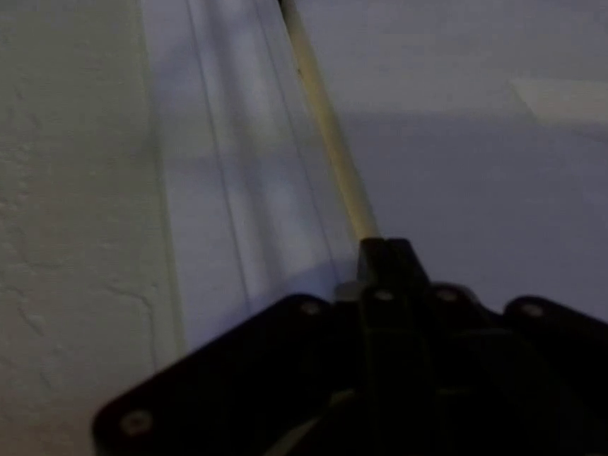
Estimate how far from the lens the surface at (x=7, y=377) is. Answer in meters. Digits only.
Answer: 0.137
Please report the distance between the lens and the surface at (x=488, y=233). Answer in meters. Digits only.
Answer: 0.202
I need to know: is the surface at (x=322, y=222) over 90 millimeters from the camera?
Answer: yes
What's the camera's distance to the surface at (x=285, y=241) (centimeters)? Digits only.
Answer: 17.6
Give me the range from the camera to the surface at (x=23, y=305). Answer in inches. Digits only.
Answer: 5.9
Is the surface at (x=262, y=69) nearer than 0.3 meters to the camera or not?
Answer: yes
